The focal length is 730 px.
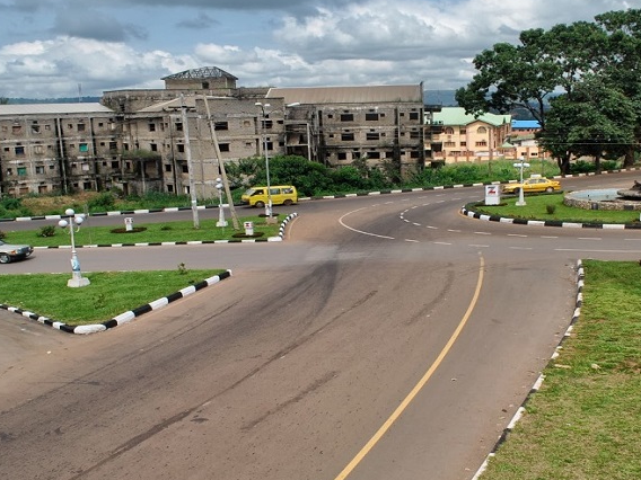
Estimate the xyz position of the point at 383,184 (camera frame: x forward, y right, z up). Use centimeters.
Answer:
(5771, 501, 445)

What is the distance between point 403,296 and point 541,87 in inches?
1731

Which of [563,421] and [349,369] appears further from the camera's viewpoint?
[349,369]

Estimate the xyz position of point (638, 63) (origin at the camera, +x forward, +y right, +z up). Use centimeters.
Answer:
(6054, 2716, 1513)

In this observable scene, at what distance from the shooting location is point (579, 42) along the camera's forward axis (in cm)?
5837

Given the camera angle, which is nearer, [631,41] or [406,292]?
[406,292]

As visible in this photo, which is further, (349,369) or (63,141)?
(63,141)

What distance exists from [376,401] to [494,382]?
7.34ft

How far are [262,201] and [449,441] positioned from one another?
37.3 meters

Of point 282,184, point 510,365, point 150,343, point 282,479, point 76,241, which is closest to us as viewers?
point 282,479

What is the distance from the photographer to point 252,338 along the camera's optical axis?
16.5 m

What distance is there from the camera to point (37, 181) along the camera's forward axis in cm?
6995

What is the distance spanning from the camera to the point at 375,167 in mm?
63131

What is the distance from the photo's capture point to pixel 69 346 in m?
17.3

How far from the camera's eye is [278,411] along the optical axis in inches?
475

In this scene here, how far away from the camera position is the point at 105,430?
38.8ft

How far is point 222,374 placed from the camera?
46.5 feet

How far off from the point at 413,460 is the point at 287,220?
96.1 ft

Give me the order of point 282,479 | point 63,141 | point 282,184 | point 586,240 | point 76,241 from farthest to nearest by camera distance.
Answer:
point 63,141 → point 282,184 → point 76,241 → point 586,240 → point 282,479

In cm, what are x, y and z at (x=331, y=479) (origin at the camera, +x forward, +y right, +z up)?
(959, 15, -317)

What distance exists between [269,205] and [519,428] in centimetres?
2980

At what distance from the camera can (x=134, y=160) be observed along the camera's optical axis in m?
65.2

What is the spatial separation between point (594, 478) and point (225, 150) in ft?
173
